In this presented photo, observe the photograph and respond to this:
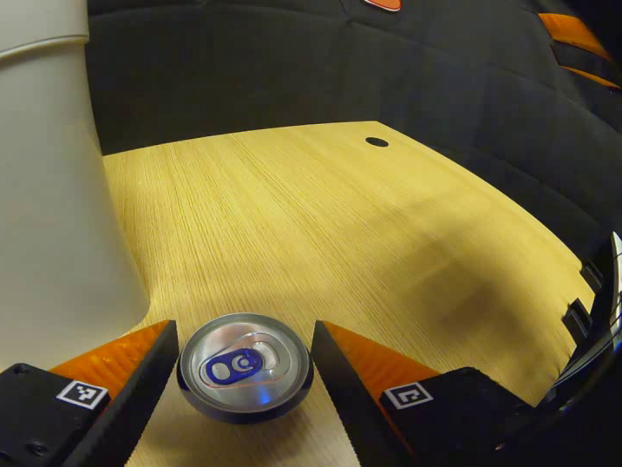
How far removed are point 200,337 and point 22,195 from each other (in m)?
0.14

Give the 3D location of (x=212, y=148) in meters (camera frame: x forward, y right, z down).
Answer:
(0.502, -0.191, -0.192)

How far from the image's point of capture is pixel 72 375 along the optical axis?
65mm

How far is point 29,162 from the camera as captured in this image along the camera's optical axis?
84 mm

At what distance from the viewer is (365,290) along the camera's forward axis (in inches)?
11.76

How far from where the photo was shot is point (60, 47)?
0.203ft

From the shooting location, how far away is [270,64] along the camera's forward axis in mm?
462

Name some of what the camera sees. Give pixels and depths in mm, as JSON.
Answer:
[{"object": "upright pop can", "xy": [245, 365], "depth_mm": 129}]

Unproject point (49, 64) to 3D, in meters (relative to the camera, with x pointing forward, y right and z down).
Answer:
(0.063, -0.118, -0.094)

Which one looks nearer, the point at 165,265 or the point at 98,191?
the point at 98,191

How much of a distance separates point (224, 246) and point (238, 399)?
229 mm

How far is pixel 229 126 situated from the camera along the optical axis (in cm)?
54.1

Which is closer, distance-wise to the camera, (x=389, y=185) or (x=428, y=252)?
(x=428, y=252)

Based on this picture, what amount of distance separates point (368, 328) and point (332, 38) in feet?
2.02

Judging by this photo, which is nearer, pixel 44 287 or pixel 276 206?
pixel 44 287

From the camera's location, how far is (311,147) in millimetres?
562

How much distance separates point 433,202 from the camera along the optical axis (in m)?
0.46

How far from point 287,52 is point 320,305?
1.731 feet
